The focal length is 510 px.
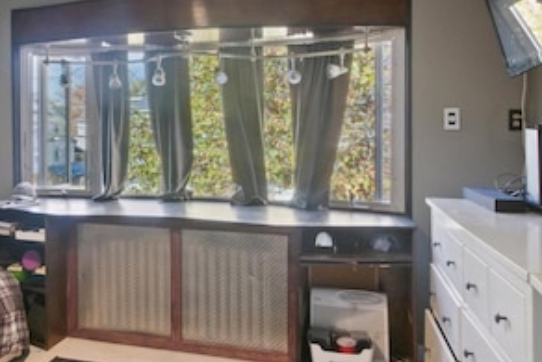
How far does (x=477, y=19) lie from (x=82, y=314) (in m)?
2.76

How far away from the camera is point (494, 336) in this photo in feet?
5.23

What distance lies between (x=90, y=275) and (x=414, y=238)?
72.4 inches

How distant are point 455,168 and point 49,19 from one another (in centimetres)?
259

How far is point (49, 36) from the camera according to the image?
3.08 metres

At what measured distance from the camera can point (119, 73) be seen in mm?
3249

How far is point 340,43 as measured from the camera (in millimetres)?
3075

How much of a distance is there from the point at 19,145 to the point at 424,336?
2.71m

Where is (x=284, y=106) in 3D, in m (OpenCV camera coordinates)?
(0.06, -0.47, 3.20)

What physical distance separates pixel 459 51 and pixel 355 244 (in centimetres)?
116

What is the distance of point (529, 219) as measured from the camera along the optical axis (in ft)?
6.43

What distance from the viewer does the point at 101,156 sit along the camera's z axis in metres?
3.31

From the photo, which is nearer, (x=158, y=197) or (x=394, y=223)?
(x=394, y=223)

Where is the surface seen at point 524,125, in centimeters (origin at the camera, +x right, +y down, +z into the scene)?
(125, -30, 289)

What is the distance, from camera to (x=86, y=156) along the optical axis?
133 inches

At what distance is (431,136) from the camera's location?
2.98m

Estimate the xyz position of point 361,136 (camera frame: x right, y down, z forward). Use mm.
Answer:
(496, -272, 3144)

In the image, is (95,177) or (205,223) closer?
(205,223)

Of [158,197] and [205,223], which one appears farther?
[158,197]

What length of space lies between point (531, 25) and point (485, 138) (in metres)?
1.00

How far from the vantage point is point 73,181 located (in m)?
3.43
